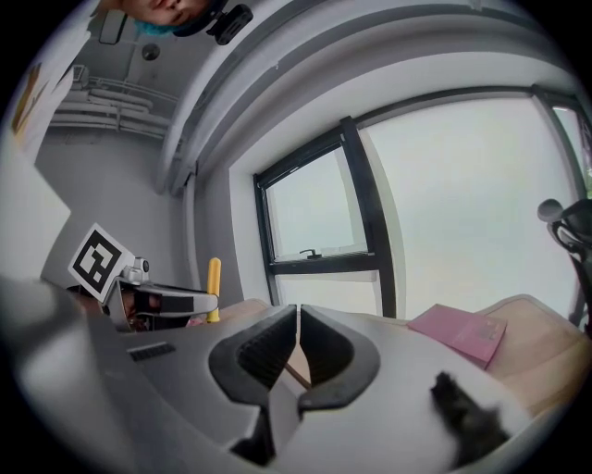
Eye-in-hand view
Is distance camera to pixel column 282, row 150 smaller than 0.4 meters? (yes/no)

no

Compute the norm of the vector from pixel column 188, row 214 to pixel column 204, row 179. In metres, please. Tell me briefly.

About 0.50 meters.

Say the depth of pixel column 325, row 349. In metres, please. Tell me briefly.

It's about 0.07 meters away.

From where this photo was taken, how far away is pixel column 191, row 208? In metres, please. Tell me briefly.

Roughly 1.27 meters from the viewpoint.

